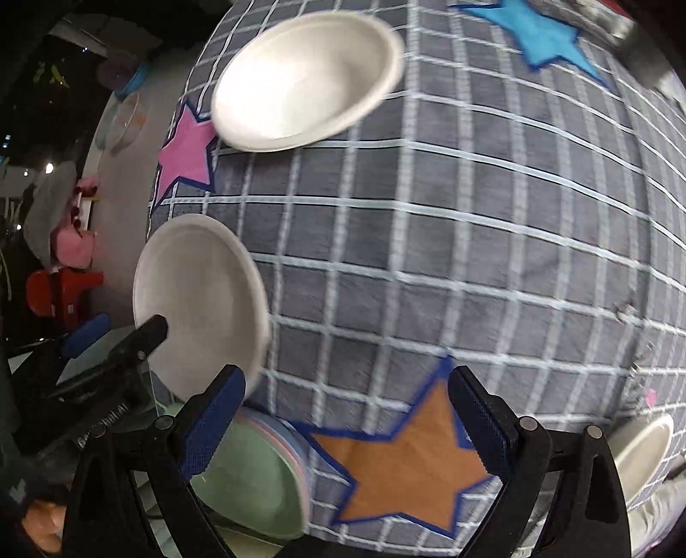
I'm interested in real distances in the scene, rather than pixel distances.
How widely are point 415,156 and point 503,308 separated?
14.5 cm

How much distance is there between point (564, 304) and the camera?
17.1cm

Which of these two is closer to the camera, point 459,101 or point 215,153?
point 459,101

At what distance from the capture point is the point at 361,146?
0.205 metres

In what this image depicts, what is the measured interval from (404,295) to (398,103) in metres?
0.174

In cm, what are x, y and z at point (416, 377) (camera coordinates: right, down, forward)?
(6.0, 7.2, 20.7)

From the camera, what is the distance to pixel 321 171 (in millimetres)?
215

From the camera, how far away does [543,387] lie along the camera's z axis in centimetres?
18.0

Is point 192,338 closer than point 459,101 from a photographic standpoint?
No

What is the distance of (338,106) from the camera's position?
0.207 meters

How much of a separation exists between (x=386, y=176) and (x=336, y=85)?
0.396 ft

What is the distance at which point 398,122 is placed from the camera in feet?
0.638

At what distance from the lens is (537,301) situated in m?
0.178

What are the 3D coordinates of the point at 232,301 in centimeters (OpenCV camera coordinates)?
(-10.8, 0.9, 23.7)

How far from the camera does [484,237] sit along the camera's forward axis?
18.6cm

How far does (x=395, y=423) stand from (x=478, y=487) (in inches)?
5.21

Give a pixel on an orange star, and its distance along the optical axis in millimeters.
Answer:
(411,463), 212 millimeters
